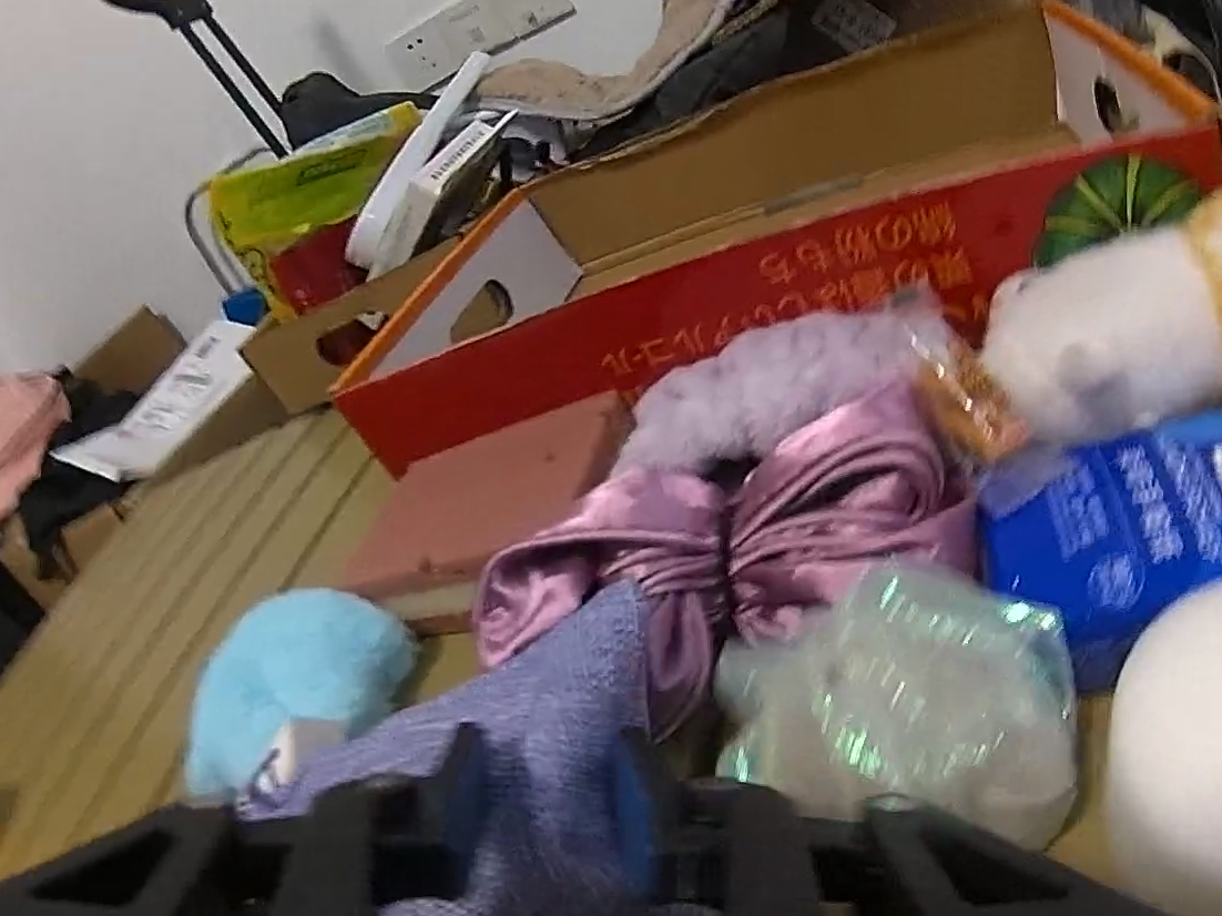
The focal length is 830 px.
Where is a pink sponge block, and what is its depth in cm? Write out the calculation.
Position in the image: (494, 490)
Endpoints: (384, 607), (569, 405)
Size in pixels = √((569 − 384)² + (607 − 405)²) = 274 px
Real size ≈ 9.4 cm
Distance from the camera = focal length × real size / size in pixels = 830 × 9.4 / 274 = 28.5 cm
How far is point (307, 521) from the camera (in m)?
0.44
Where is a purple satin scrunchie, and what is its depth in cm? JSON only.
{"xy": [857, 486], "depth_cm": 17.5}
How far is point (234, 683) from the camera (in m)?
0.26
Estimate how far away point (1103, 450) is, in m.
0.15
